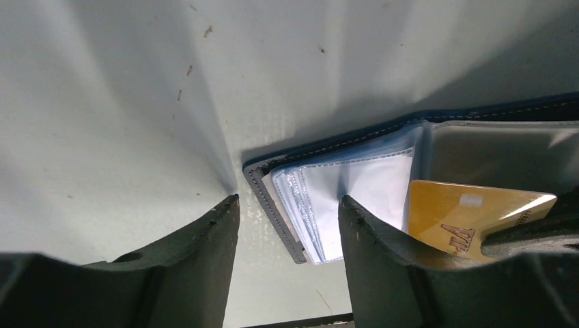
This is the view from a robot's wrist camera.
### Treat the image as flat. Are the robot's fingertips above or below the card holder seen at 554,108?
Below

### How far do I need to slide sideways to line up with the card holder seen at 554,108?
Right: 12.2 cm

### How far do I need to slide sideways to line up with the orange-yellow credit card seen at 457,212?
Right: 8.1 cm

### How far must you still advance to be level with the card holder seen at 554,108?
~2.3 cm

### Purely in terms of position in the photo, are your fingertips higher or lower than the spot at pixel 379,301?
Higher

